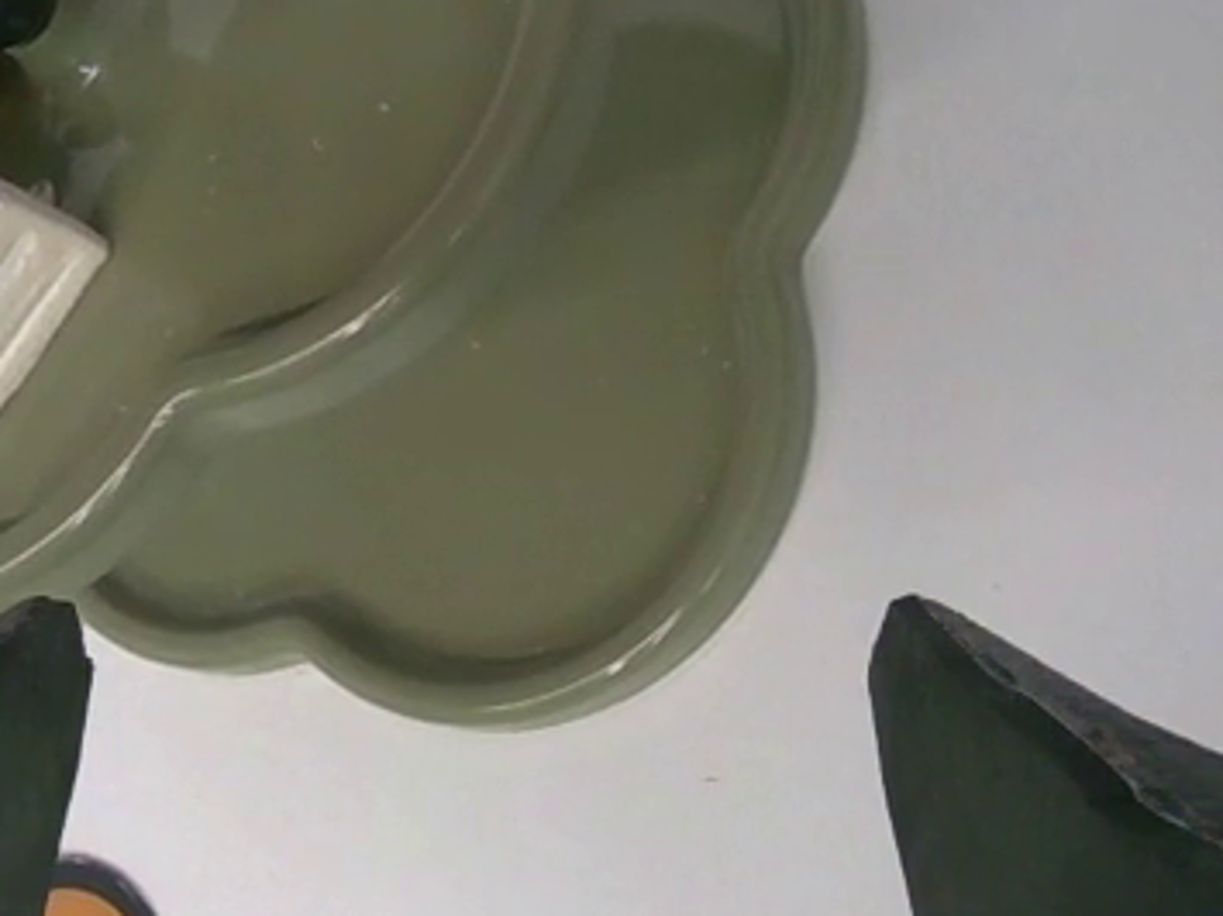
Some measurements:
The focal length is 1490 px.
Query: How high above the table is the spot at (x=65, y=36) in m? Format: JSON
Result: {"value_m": 0.137}
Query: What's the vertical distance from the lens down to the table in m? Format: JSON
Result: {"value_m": 0.341}
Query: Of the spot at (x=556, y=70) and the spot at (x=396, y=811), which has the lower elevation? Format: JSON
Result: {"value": "spot at (x=396, y=811)"}
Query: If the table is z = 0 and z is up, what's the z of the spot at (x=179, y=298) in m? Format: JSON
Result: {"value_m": 0.134}
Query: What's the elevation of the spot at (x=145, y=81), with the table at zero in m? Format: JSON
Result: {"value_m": 0.134}
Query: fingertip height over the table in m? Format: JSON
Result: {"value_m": 0.209}
